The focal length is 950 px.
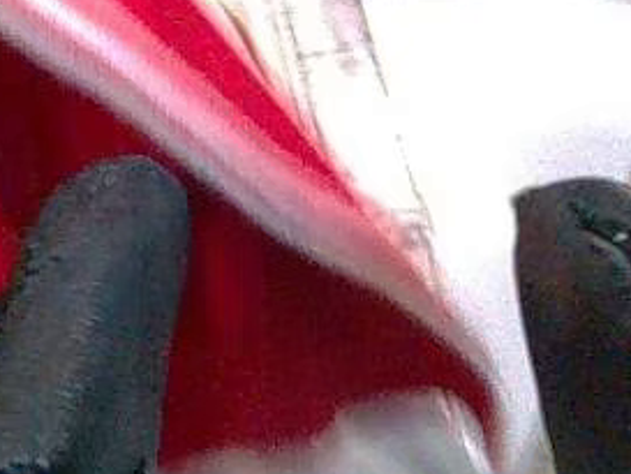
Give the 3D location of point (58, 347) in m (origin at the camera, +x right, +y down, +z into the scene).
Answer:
(-0.018, 0.008, 0.067)

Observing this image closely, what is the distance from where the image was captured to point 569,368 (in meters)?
0.087

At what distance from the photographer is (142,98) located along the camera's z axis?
10.6 centimetres

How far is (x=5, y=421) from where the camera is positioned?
62 mm

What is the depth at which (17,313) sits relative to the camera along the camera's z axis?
2.75 inches

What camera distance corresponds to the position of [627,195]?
0.294 ft

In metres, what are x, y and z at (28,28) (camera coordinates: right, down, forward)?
(-0.033, -0.024, 0.104)

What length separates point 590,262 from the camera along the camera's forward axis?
0.272 feet

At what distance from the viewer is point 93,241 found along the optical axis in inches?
3.08

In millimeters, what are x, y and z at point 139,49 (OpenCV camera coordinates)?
(-21, -22, 109)

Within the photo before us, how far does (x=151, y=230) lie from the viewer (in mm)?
86

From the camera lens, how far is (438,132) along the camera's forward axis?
0.358 metres
